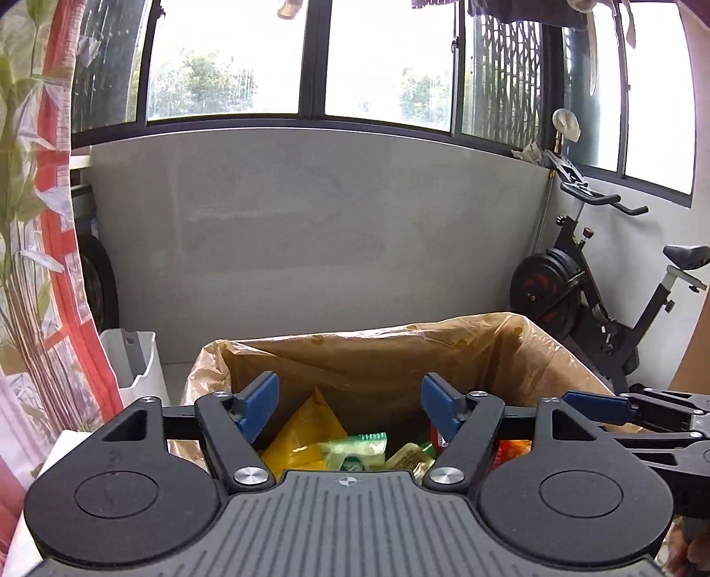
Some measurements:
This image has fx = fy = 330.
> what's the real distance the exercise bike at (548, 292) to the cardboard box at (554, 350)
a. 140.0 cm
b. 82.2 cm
a
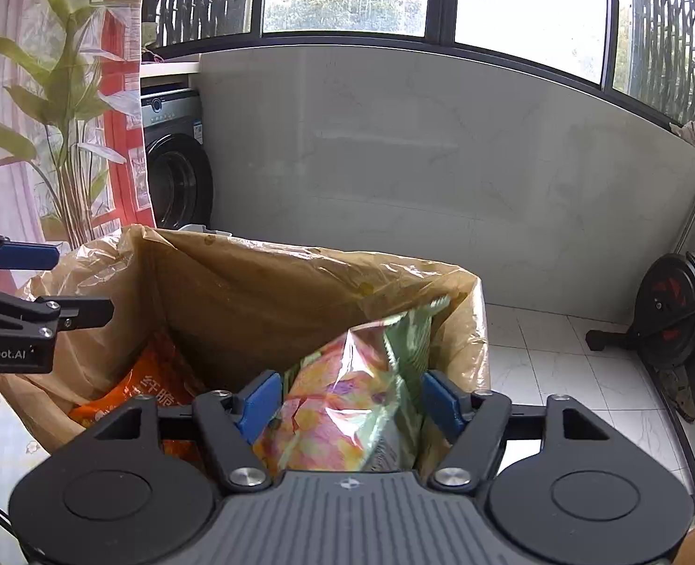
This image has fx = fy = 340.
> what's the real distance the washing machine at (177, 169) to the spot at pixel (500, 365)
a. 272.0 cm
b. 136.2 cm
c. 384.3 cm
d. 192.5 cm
b
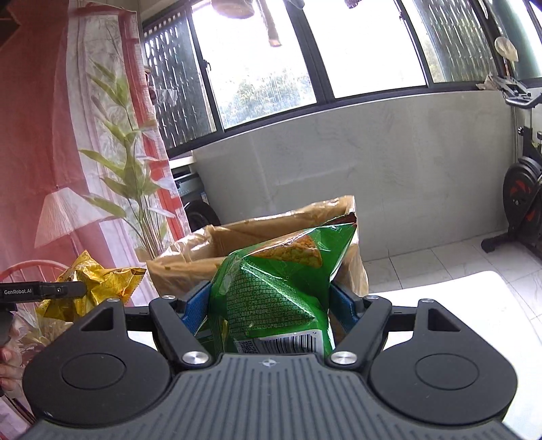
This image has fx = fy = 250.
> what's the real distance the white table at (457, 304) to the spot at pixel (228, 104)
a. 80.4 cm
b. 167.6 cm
b
